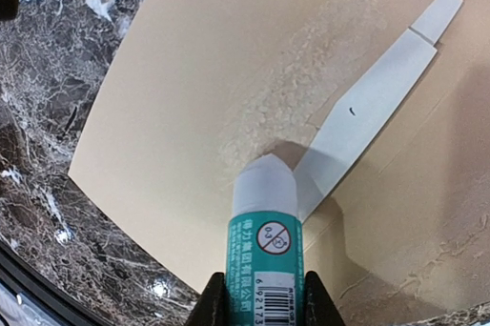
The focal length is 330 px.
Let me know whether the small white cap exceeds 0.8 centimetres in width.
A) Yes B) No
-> A
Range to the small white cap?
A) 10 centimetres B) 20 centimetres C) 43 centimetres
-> A
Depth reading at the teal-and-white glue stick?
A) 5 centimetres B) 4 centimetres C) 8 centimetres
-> C
